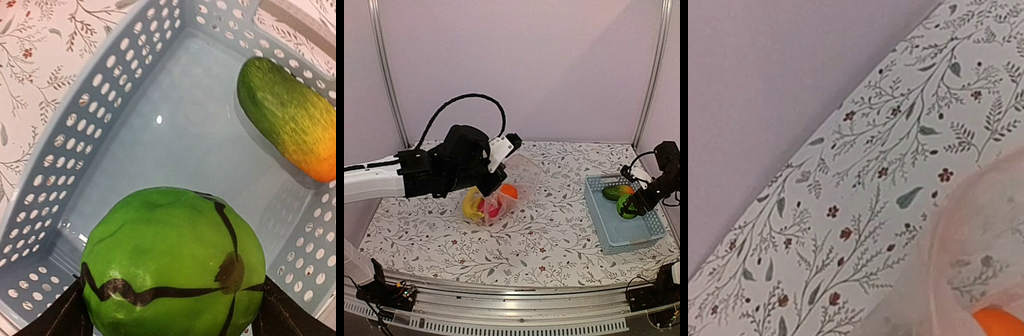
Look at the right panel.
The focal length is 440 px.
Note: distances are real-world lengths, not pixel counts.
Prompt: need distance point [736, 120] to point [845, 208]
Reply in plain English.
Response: 190 mm

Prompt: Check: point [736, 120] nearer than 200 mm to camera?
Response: Nope.

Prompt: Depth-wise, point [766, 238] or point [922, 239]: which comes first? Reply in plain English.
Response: Point [922, 239] is closest.

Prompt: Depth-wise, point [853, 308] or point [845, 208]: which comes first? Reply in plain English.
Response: Point [853, 308] is closer to the camera.

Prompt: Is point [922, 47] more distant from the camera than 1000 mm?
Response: Nope.

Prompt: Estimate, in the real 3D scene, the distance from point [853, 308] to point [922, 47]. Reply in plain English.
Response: Roughly 359 mm.

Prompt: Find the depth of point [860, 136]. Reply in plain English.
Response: 558 mm or so.

